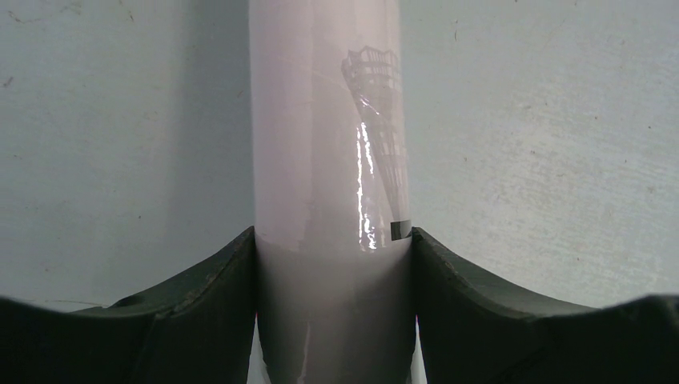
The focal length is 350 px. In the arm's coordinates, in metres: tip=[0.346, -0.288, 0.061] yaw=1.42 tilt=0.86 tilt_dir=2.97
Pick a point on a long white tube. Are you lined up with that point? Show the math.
Long white tube: at (335, 318)
Going straight down, the gripper lands at: (337, 234)
Offset right in the image ≈ -0.001 m
Offset up in the image ≈ -0.020 m
Image right, in the arm's axes = (cos(yaw), sin(yaw)) = (cos(1.42), sin(1.42)) = (0.150, 0.989)
Image up, in the arm's axes = (-sin(yaw), cos(yaw)) = (-0.989, 0.150)
Move = offset right × image right + offset up × image up = -0.001 × (0.150, 0.989) + (-0.020) × (-0.989, 0.150) = (0.020, -0.004) m
Goal = tip + move = (0.346, -0.288) + (0.020, -0.004) = (0.366, -0.292) m
Distance to move = √(0.020² + (-0.004)²) = 0.02040 m
Lined up (within 0.02 m)? 0.02040 ≥ 0.02, so no
